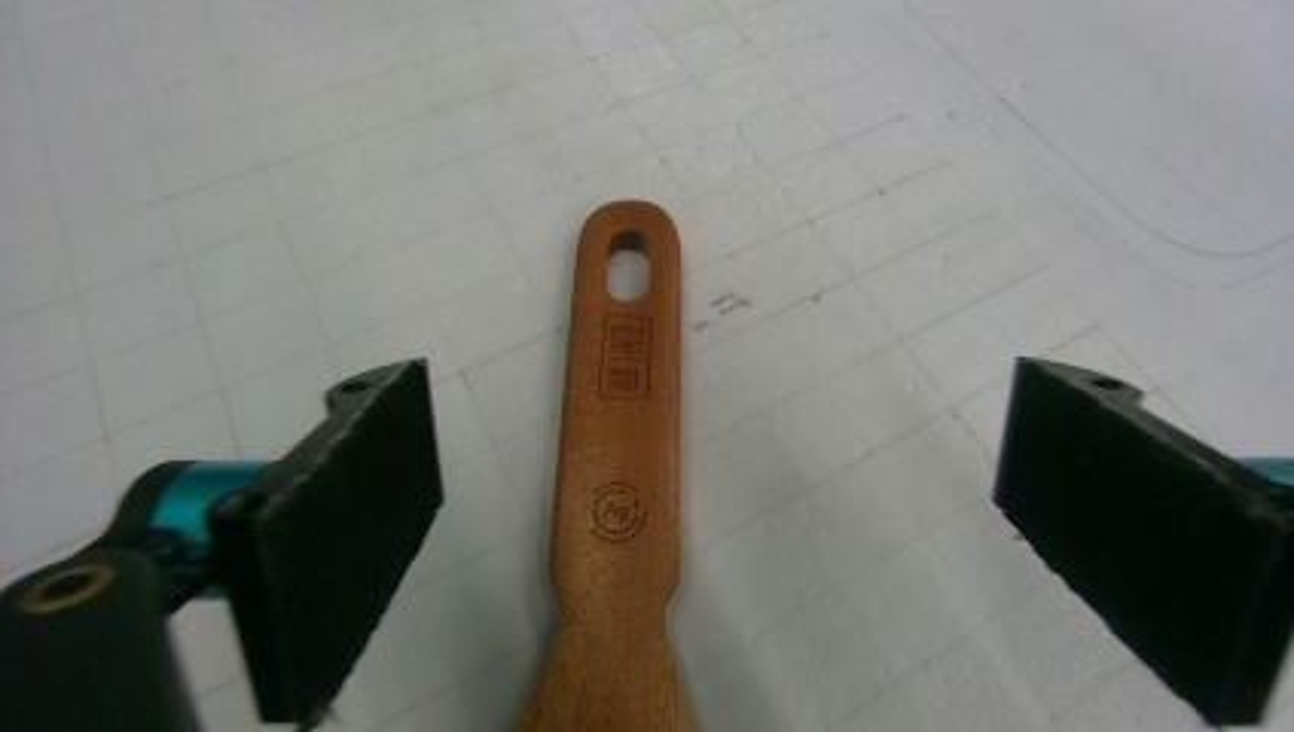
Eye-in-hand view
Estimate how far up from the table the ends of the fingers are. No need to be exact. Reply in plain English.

I'd estimate 3 centimeters.

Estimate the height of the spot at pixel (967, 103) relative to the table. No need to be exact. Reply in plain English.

It's 0 centimeters up.

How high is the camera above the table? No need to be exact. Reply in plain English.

It's 14 centimeters up.

